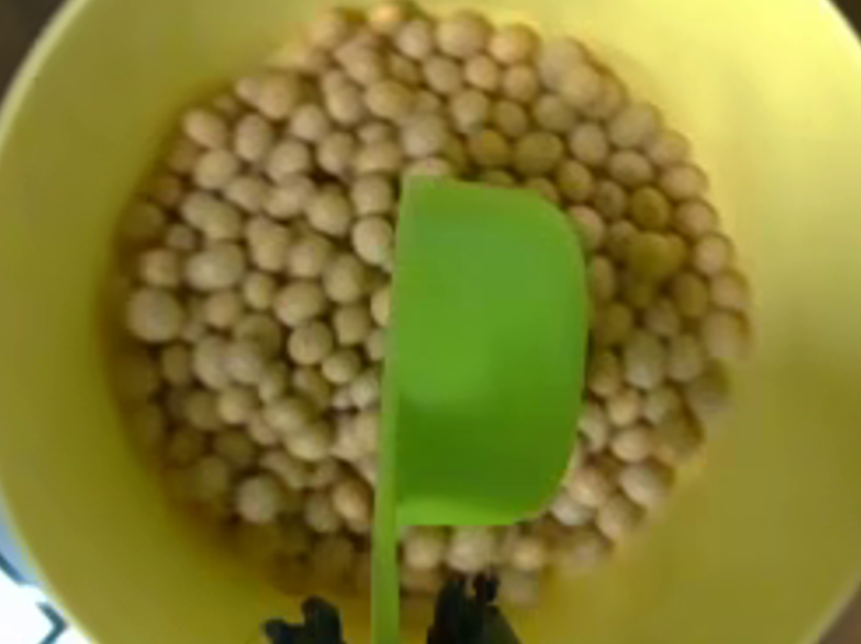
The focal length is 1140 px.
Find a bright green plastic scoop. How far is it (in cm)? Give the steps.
Pixel: (491, 281)
Opposite edges: (382, 436), (567, 450)
Apparent size = sqrt((567 - 382)**2 + (450 - 436)**2) = 186 px
Actual size ~ 2.1 cm
Depth = focal length * actual size / apparent size = 1140 * 2.1 / 186 = 12.9 cm
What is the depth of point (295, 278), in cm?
16.9
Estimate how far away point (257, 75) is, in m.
0.174
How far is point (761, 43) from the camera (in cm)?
14.7
